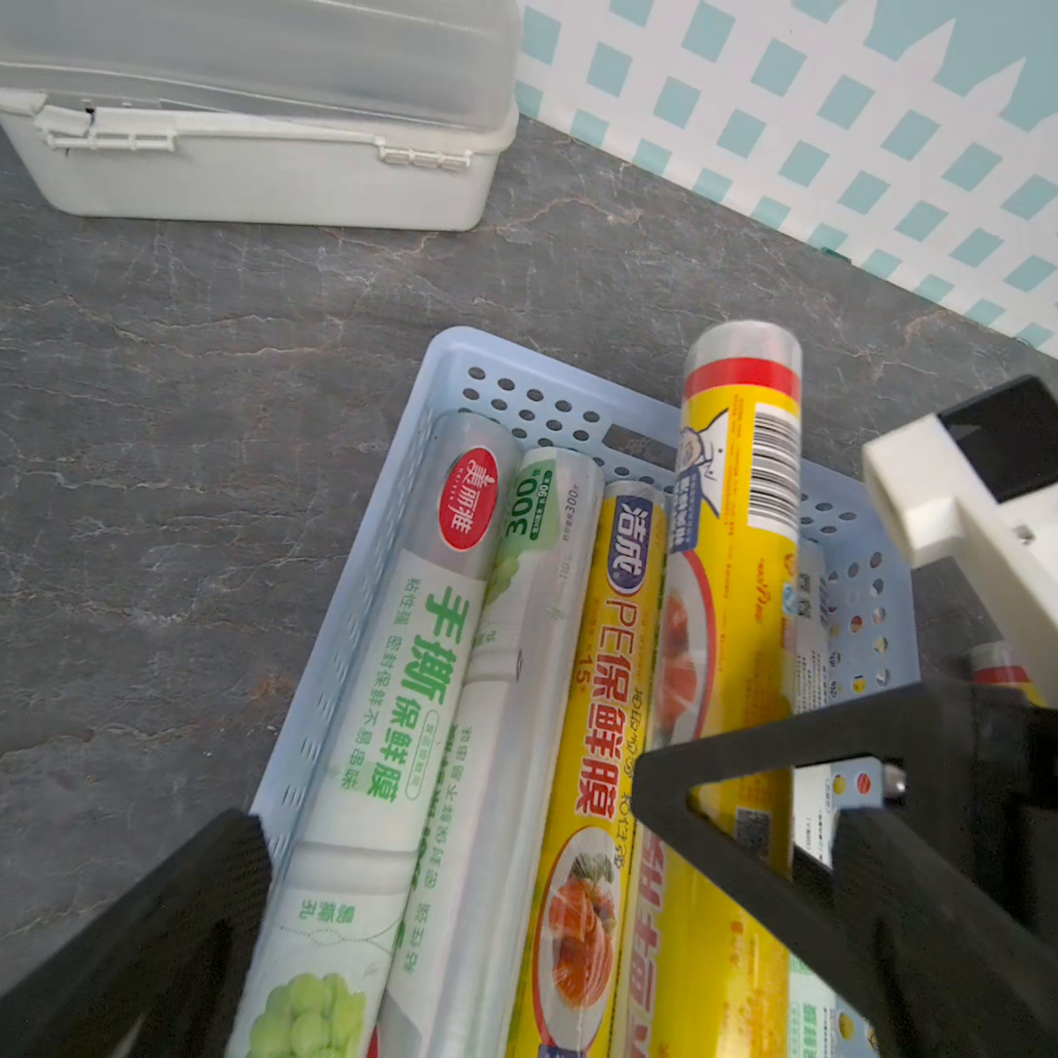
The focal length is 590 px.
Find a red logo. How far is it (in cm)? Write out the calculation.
Pixel: (472, 487)
Opposite edges: (452, 546), (485, 448)
Apparent span = √((485 - 452)² + (546 - 448)²) = 103 px
Physical span ≈ 5.0 cm
Distance = focal length × physical span / apparent span = 590 × 5.0 / 103 = 28.6 cm
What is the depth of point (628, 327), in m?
0.422
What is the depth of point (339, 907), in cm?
20.4
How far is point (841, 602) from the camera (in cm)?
32.2
